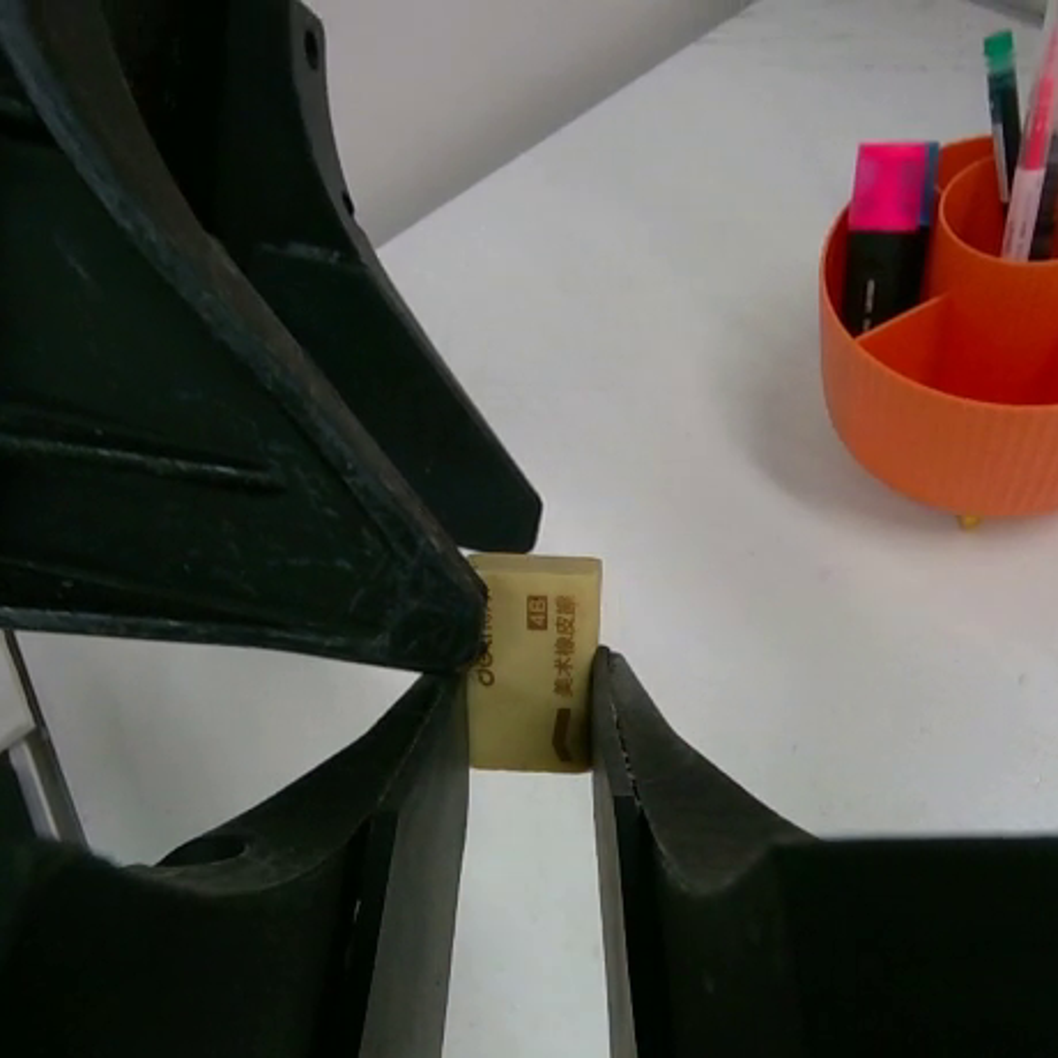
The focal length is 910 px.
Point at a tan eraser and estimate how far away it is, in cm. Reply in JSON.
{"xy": [543, 615], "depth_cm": 14.0}
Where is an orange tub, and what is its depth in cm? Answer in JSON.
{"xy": [1033, 380], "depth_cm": 34.7}
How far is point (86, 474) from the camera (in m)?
0.118
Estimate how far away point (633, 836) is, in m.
0.079
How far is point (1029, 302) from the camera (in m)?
0.318
